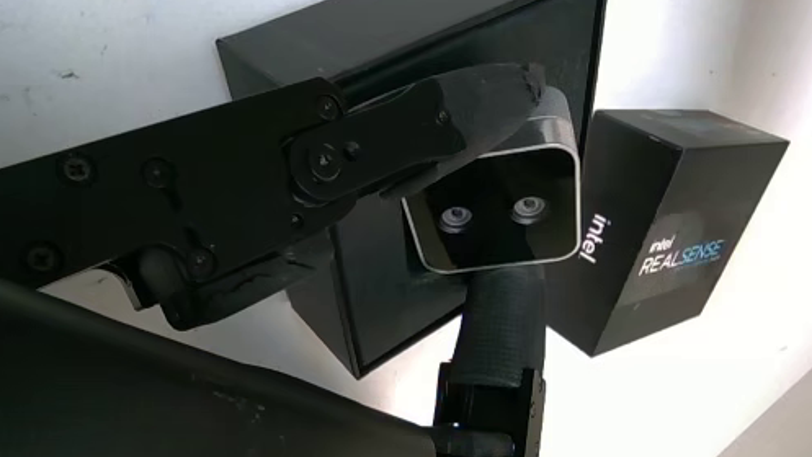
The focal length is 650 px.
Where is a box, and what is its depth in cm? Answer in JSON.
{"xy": [675, 180], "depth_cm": 22.4}
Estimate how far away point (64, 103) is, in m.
0.132
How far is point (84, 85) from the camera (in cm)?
13.2
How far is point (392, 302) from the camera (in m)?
0.164
